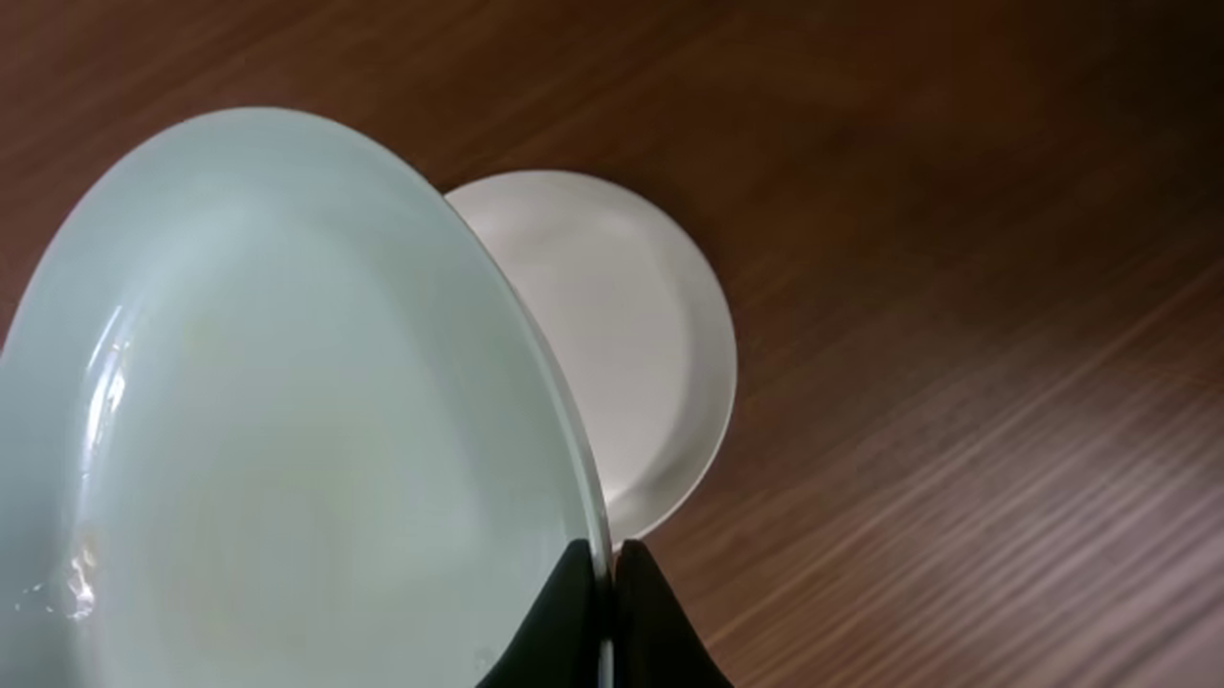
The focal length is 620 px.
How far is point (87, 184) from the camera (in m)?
0.32
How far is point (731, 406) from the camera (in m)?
0.28
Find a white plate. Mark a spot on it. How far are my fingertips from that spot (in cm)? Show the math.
Where the fingertips would meet: pixel (604, 569), depth ≈ 9.5 cm
White plate: pixel (605, 268), depth ≈ 30.7 cm
Ahead = object depth - fingertip depth = 30.7 - 9.5 = 21.2 cm
Right of the fingertips ≈ 0.0 cm
Down from the fingertips ≈ -7.1 cm
Straight-line distance = √(ahead² + right² + down²) = √(21.2² + 0.0² + (-7.1)²) = 22.4 cm
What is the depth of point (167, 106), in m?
0.32
